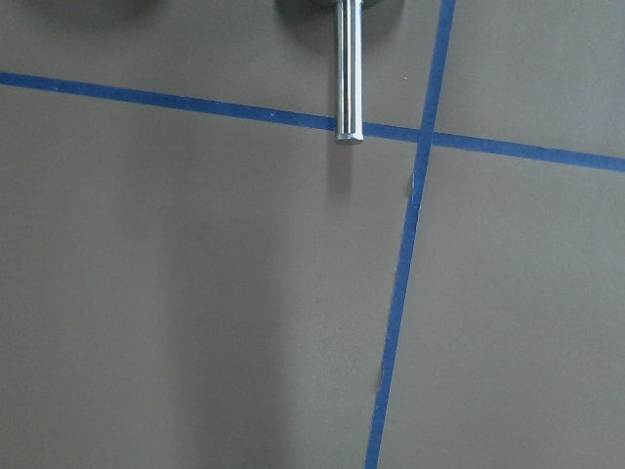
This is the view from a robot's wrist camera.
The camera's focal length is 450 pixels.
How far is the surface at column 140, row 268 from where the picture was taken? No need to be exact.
0.36 metres.
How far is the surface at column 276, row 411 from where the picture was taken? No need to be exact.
0.37 metres.
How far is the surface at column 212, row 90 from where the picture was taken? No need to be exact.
0.35 metres.
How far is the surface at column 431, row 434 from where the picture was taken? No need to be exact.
0.36 metres.
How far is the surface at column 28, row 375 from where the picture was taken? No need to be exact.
0.37 metres.
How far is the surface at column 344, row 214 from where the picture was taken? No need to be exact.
0.35 metres.
